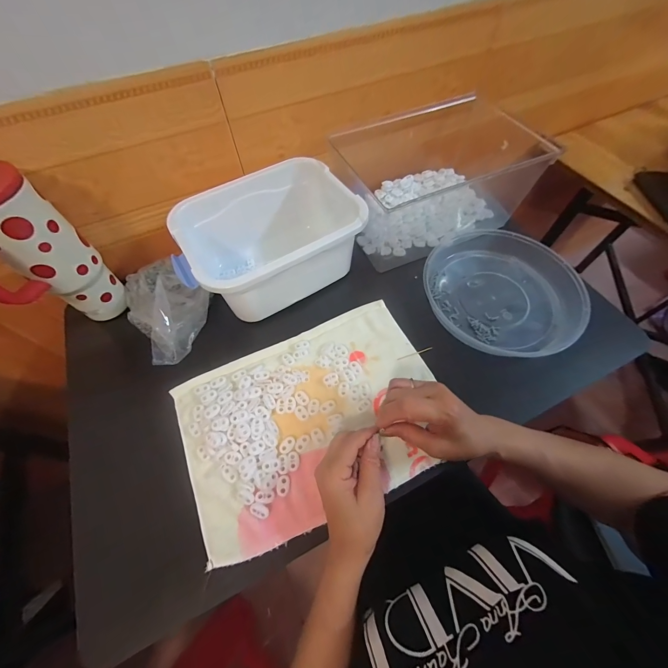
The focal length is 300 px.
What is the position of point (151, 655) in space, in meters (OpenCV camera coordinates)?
(-0.555, 0.978, 0.901)

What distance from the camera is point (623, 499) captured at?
11.87 inches

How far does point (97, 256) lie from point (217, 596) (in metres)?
0.97

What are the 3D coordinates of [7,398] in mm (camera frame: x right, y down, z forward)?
(-712, 141, 645)

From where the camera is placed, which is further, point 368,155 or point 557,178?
point 557,178

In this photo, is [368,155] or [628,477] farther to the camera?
[368,155]

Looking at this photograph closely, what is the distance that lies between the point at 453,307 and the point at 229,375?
358mm

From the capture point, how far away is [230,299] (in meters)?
0.45

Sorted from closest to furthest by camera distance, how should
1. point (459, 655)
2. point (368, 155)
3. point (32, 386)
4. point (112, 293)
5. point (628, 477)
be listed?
point (459, 655) < point (628, 477) < point (112, 293) < point (368, 155) < point (32, 386)

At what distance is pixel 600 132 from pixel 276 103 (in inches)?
33.87

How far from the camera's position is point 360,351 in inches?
17.16

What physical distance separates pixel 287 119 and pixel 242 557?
584 millimetres

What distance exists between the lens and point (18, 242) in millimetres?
337

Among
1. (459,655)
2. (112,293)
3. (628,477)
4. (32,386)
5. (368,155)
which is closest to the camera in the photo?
(459,655)

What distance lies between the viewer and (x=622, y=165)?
68.3cm

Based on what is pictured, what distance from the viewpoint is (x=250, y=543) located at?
0.33 metres

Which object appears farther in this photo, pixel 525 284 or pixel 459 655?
pixel 525 284

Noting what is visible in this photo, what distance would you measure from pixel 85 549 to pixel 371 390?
380mm

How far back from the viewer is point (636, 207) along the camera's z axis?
612 mm

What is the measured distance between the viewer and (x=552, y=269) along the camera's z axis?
48.6 cm

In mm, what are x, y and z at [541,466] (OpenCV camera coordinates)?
(220, 140, 314)

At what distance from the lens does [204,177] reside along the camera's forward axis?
1.506 ft

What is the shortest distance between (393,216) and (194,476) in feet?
1.70
